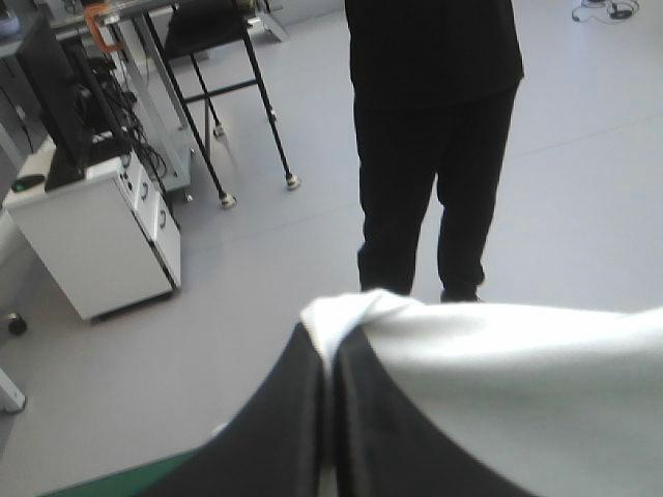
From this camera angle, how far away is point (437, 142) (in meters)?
1.15

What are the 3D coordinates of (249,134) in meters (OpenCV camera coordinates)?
(-0.532, -0.606, 3.484)

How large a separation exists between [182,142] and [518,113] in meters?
1.93

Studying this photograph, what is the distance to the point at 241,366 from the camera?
1863 mm

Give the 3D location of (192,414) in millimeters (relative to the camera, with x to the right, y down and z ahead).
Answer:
(-457, 650, 1744)

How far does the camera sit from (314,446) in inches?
2.89

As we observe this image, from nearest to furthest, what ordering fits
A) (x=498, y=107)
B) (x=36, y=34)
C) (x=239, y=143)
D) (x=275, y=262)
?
1. (x=498, y=107)
2. (x=36, y=34)
3. (x=275, y=262)
4. (x=239, y=143)

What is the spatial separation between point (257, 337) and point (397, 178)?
3.401 ft

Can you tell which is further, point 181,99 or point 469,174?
point 181,99

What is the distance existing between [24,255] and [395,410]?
3254 millimetres

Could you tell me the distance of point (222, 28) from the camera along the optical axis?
7.629 feet

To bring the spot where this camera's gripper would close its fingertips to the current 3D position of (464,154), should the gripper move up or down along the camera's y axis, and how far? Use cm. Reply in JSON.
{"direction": "up", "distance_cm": 19.9}

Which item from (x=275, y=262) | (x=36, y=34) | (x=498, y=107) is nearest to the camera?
(x=498, y=107)

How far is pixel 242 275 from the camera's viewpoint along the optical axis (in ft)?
7.48

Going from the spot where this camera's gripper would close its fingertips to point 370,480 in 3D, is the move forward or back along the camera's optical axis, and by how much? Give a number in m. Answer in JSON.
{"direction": "back", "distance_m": 0.059}

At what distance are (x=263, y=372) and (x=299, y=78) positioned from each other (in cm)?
285.5

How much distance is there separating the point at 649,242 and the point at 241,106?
2908 mm

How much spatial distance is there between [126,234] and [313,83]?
7.626 feet

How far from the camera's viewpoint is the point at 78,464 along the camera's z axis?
1.70 metres

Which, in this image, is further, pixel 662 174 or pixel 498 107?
pixel 662 174

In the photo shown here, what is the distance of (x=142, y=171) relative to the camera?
2180 millimetres

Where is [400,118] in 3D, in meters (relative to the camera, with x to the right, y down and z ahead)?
(0.155, -0.223, 1.091)

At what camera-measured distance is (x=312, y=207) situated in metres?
2.59

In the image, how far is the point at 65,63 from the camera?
1930 mm

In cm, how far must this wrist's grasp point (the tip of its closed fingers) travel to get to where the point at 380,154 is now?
106.0

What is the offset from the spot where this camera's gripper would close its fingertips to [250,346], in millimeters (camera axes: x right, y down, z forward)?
(-292, 433, 1808)

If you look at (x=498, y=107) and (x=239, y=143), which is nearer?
(x=498, y=107)
